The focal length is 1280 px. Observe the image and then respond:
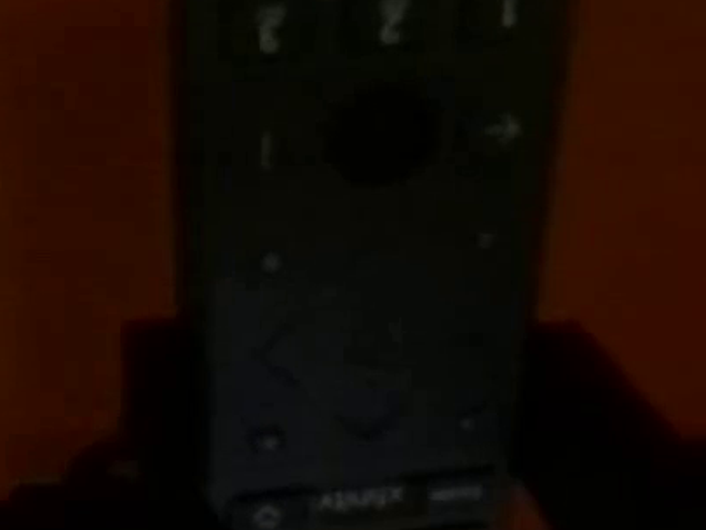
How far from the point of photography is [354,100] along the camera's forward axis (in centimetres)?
14.1

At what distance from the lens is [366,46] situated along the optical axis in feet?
0.455

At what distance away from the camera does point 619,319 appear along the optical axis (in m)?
0.342

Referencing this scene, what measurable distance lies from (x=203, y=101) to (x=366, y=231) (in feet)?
0.082

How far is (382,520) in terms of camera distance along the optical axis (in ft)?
0.539

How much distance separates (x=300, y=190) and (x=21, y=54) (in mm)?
150

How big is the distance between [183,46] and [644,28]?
0.195m

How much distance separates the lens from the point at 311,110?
140 mm

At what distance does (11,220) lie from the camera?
0.288m

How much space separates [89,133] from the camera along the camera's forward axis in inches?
11.19

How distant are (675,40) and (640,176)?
0.034m

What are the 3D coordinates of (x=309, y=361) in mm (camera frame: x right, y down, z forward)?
(-5, 11, 153)

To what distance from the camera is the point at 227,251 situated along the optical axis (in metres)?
0.144

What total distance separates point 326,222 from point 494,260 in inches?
0.83

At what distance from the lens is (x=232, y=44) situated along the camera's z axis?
13.4 centimetres

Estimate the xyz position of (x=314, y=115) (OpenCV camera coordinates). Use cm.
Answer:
(-0.4, -1.6, 14.0)

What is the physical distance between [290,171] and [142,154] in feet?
0.504

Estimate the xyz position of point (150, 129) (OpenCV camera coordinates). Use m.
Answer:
(-0.046, -0.031, 0.287)
